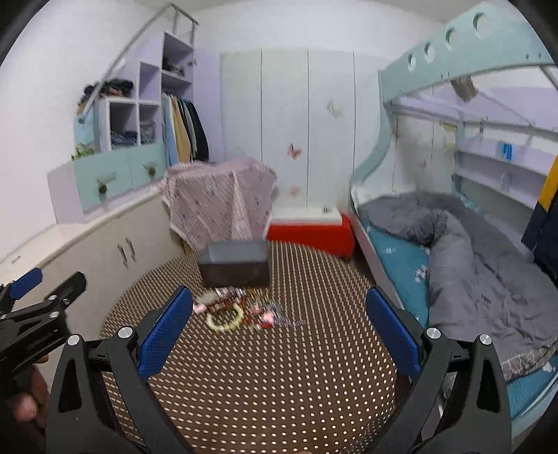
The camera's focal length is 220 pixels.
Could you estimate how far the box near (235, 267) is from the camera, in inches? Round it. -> The box near (235, 267) has a depth from the camera of 16 in.
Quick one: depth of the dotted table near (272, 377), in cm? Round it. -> The z-distance from the camera to the dotted table near (272, 377) is 24 cm.
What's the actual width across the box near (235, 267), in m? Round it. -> The physical width of the box near (235, 267) comes out to 0.14 m.
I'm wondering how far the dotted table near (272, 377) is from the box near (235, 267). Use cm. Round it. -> The vector from the box near (235, 267) to the dotted table near (272, 377) has a length of 22 cm.
